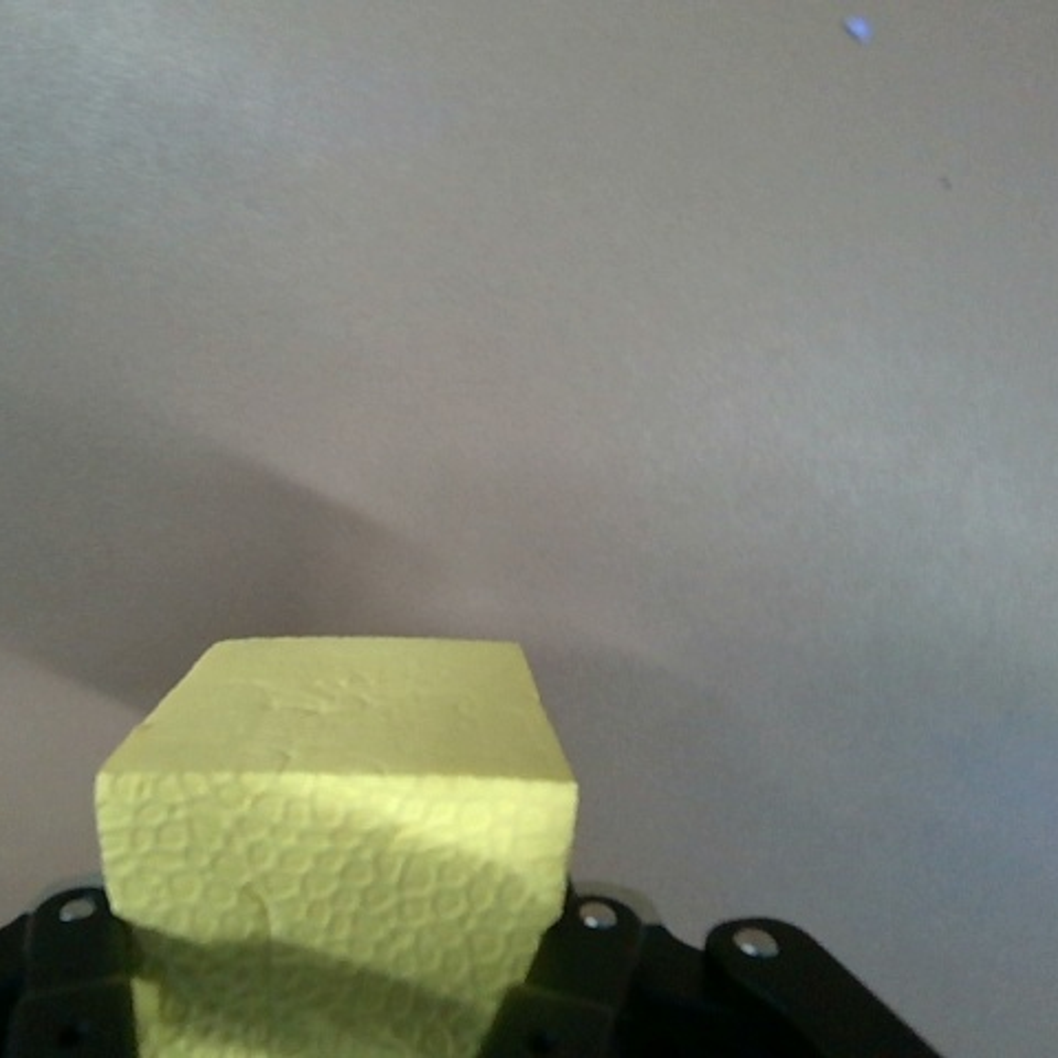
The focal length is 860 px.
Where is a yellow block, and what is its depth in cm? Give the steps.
Position in the image: (333, 821)
Edges: (102, 848), (569, 848)
Span in pixels = 569 - 102 = 467 px
Actual span ~ 5.9 cm
Depth = focal length * actual span / span in pixels = 860 * 5.9 / 467 = 10.9 cm
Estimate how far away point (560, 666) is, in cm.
22.9
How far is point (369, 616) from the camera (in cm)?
22.8
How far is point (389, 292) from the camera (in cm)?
20.8
